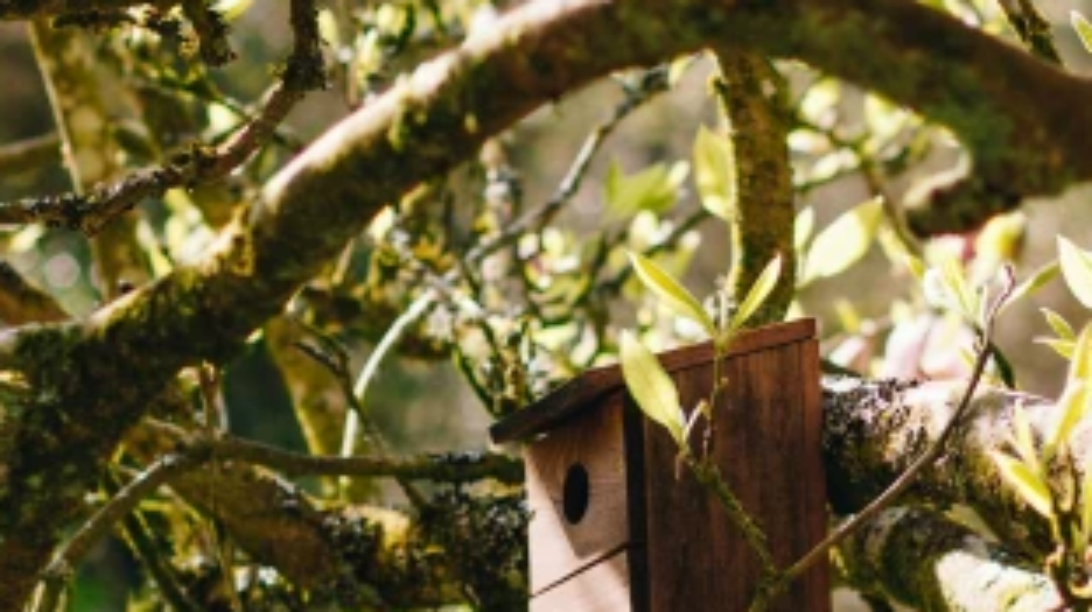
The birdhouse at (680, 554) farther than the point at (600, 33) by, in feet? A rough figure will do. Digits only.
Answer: 2
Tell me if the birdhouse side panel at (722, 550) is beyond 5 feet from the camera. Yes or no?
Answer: Yes
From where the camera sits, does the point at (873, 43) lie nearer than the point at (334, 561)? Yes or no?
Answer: Yes
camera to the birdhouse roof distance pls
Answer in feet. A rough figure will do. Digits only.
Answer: 7
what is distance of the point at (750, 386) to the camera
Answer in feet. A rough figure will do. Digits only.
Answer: 7
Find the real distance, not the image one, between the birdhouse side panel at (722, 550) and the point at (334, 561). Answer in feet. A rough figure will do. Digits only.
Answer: 1
